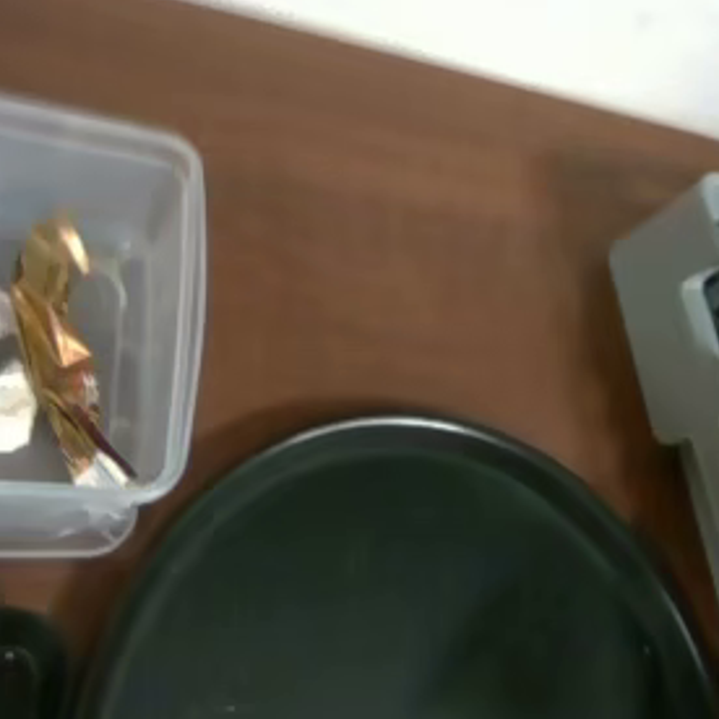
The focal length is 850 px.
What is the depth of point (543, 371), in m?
0.587
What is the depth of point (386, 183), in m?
0.615
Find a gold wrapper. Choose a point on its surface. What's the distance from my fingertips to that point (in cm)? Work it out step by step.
Where the fingertips would meet: at (373, 593), depth: about 9.5 cm
Gold wrapper: at (53, 261), depth: about 43.4 cm
Forward = object depth - fingertip depth = 43.4 - 9.5 = 33.9 cm
Right of the fingertips: about -16.8 cm
Down from the fingertips: about -5.0 cm
Straight-line distance = sqrt(forward^2 + right^2 + down^2) = sqrt(33.9^2 + (-16.8)^2 + (-5.0)^2) = 38.2 cm
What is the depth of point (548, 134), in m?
0.715
